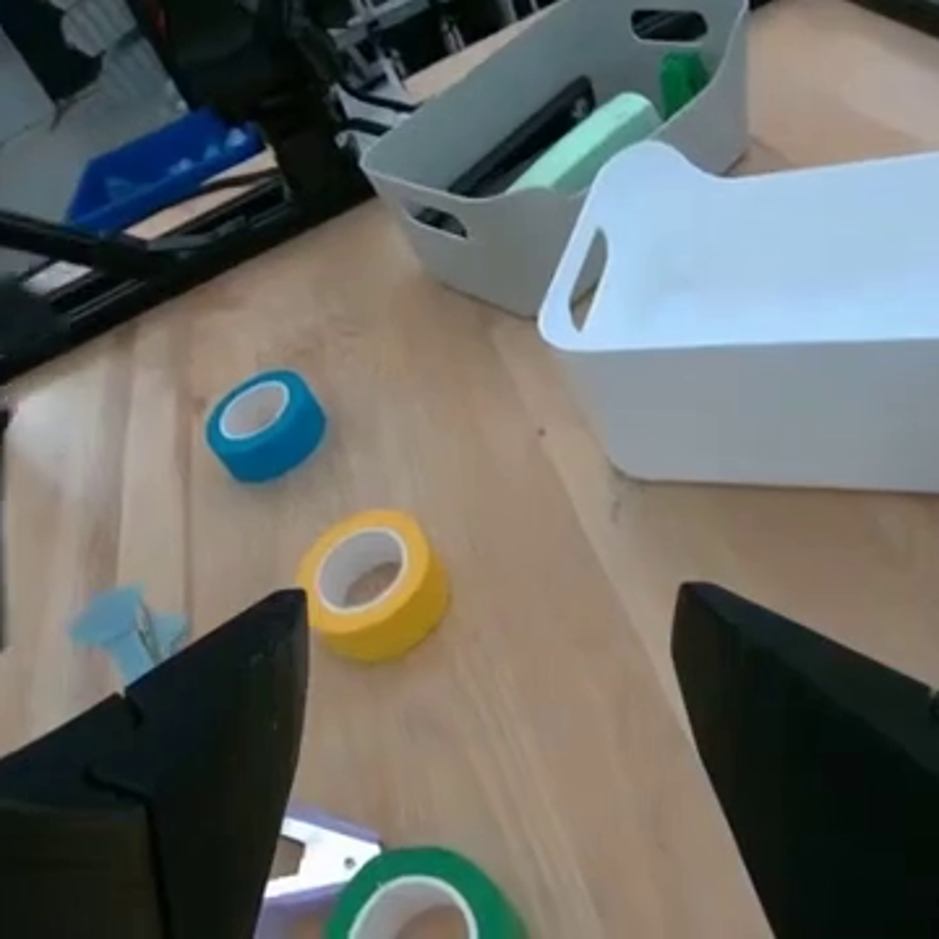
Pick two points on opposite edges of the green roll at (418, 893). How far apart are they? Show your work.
Real size ≈ 5.0 cm
Edges: (342, 893), (499, 893)
Size in pixels = 499 - 342 = 157 px
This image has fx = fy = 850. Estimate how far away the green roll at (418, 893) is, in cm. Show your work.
Distance = focal length × real size / size in pixels = 850 × 5.0 / 157 = 27.1 cm
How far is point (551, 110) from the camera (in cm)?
52.3
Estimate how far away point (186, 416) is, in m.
0.532
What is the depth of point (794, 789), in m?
0.078
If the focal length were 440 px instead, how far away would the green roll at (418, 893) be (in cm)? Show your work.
Distance = focal length × real size / size in pixels = 440 × 5.0 / 157 = 14.0 cm
